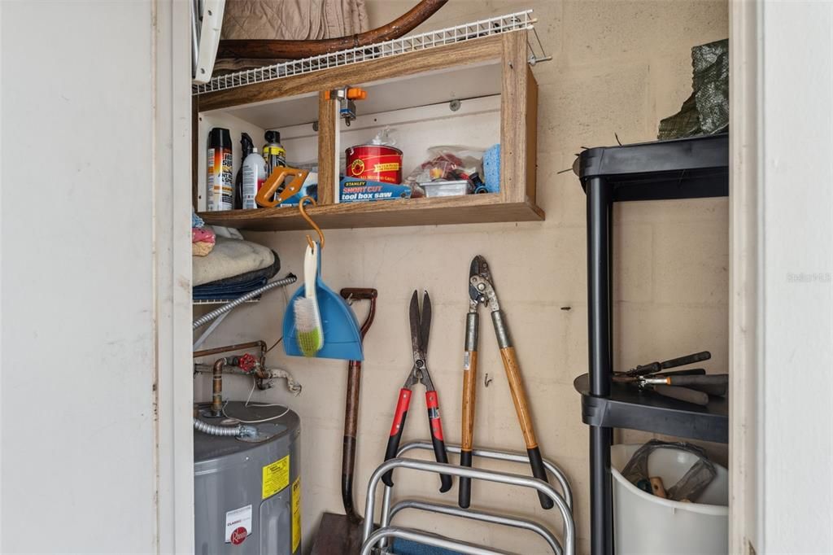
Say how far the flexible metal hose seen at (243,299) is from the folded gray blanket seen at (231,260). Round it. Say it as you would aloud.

Thirteen centimetres.

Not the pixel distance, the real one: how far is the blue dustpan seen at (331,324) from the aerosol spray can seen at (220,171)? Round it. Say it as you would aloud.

Fifty-two centimetres.

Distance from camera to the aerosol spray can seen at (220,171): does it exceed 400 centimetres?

No.

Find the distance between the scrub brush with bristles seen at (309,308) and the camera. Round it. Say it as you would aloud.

One hundred forty-eight centimetres.

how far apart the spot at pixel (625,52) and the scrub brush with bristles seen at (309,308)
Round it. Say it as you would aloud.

One hundred three centimetres.

